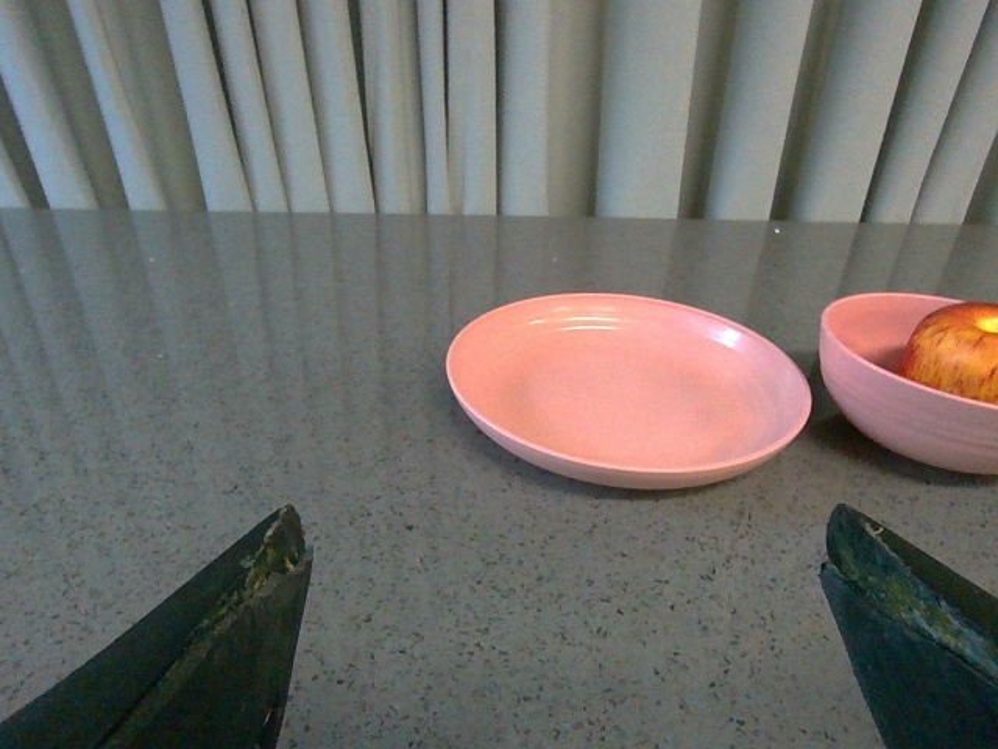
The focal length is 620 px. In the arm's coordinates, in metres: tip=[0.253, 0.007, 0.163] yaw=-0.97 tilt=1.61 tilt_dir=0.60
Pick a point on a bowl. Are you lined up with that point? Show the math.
Bowl: pixel (913, 412)
Where the gripper would land if it went straight down: below the picture
Offset right in the picture: about 0.171 m
Offset up in the picture: about 0.149 m
Picture right, in the arm's axes = (cos(yaw), sin(yaw)) = (cos(-0.97), sin(-0.97)) = (0.565, -0.825)
Picture up, in the arm's axes = (-sin(yaw), cos(yaw)) = (0.825, 0.565)
Move = offset right * picture right + offset up * picture up = 0.171 * (0.565, -0.825) + 0.149 * (0.825, 0.565) = (0.220, -0.057) m
New position = tip + move = (0.253, 0.007) + (0.220, -0.057) = (0.473, -0.050) m
Length of the move = sqrt(0.220^2 + (-0.057)^2) = 0.227 m
Lined up (within 0.02 m)? 0.227 >= 0.02, so no
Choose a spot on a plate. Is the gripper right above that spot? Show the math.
Plate: pixel (624, 392)
Where the gripper would land if it went straight down: below the picture
Offset right in the picture: about 0.066 m
Offset up in the picture: about 0.231 m
Picture right, in the arm's axes = (cos(yaw), sin(yaw)) = (cos(-0.97), sin(-0.97)) = (0.565, -0.825)
Picture up, in the arm's axes = (-sin(yaw), cos(yaw)) = (0.825, 0.565)
Move = offset right * picture right + offset up * picture up = 0.066 * (0.565, -0.825) + 0.231 * (0.825, 0.565) = (0.228, 0.076) m
New position = tip + move = (0.253, 0.007) + (0.228, 0.076) = (0.481, 0.083) m
Length of the move = sqrt(0.228^2 + 0.076^2) = 0.240 m
Lined up (within 0.02 m)? 0.240 >= 0.02, so no
